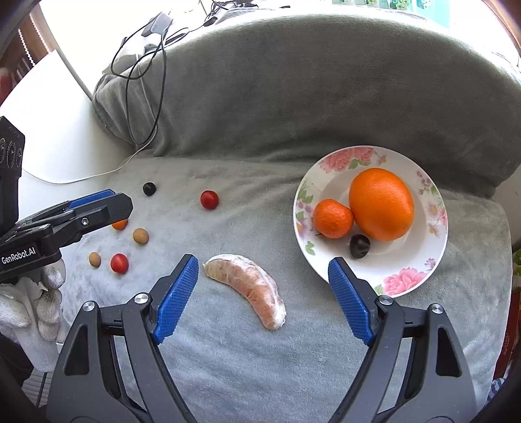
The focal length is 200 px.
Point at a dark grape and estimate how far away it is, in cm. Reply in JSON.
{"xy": [360, 246], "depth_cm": 17.6}
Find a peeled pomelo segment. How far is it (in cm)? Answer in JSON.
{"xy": [247, 286], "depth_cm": 19.1}
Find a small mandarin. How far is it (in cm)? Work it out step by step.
Pixel: (333, 219)
Edge pixels: (322, 235), (341, 204)
Apparent span = √((341 − 322)² + (235 − 204)²) = 36 px
True span ≈ 3.4 cm
Depth = focal length × true span / apparent span = 200 × 3.4 / 36 = 18.9 cm
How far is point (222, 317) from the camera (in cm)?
19.4
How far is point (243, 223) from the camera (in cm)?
24.7
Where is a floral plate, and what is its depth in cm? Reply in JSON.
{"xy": [403, 279], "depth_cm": 14.4}
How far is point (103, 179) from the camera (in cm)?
39.5
